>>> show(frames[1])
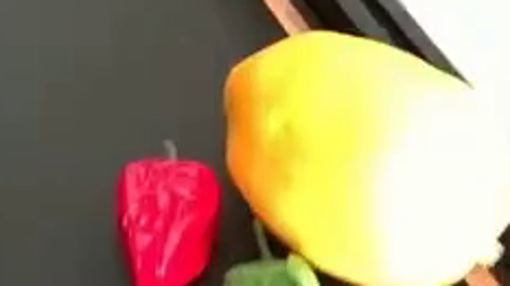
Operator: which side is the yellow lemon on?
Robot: right
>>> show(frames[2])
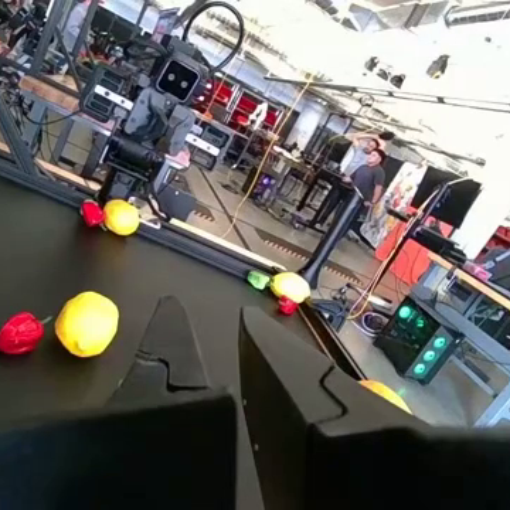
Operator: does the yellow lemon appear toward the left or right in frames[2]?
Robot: left
